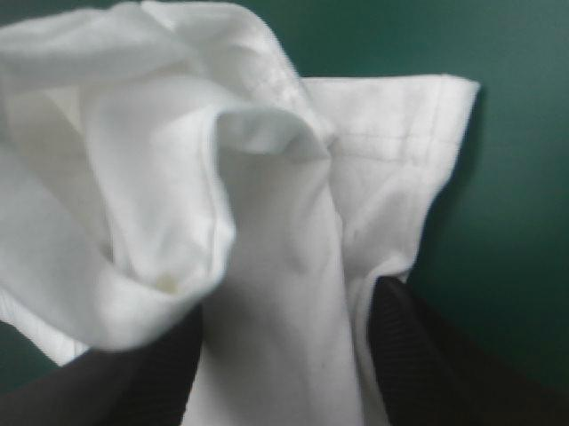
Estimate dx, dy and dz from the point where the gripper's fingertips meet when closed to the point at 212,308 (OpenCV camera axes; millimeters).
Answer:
(-20, -2, -7)

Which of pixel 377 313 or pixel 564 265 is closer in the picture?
pixel 564 265

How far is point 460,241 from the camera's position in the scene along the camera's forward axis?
0.323ft

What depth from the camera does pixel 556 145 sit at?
83 mm

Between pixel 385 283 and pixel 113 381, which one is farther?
pixel 385 283

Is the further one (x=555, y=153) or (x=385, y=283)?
(x=385, y=283)

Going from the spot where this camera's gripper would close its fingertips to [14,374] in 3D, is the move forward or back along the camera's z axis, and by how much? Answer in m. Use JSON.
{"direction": "forward", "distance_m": 0.138}

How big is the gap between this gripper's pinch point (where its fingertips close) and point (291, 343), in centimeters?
1.1

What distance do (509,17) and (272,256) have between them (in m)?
0.08

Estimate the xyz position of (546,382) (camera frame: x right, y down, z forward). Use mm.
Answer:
(55, 40, 92)

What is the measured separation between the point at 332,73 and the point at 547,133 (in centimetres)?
5.1

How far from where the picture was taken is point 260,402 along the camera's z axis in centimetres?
11.8

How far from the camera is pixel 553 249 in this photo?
0.09 metres

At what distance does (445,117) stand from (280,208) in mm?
46

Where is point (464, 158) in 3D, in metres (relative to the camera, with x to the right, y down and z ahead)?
(0.039, -0.007, 0.094)

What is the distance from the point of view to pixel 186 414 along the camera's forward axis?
12.4 centimetres

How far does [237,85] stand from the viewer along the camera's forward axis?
4.63 inches

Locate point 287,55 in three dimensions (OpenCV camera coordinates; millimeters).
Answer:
(1, -37, 119)

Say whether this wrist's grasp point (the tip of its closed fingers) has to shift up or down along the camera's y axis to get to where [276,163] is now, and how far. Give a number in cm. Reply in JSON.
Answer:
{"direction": "up", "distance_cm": 4.0}

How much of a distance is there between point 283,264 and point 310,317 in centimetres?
1.5

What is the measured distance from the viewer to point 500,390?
0.07 m

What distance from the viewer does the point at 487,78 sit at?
0.296ft

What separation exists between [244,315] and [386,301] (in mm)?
37

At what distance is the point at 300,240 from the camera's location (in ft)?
0.38

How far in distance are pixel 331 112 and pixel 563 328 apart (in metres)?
0.07
